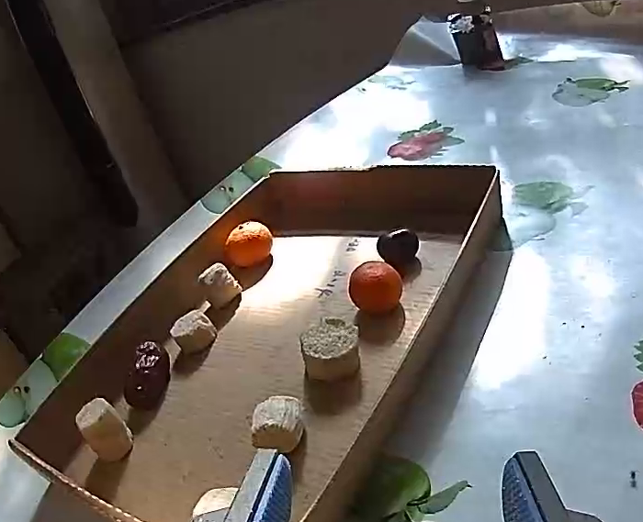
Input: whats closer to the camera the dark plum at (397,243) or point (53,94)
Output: The dark plum at (397,243)
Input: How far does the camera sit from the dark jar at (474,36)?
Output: About 67.4 centimeters
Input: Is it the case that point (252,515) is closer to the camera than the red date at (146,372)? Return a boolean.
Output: True
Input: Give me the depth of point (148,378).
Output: About 32.9 centimeters
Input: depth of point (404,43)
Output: About 74.7 centimeters
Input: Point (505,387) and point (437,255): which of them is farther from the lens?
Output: Point (437,255)
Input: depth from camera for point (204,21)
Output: About 179.7 centimeters
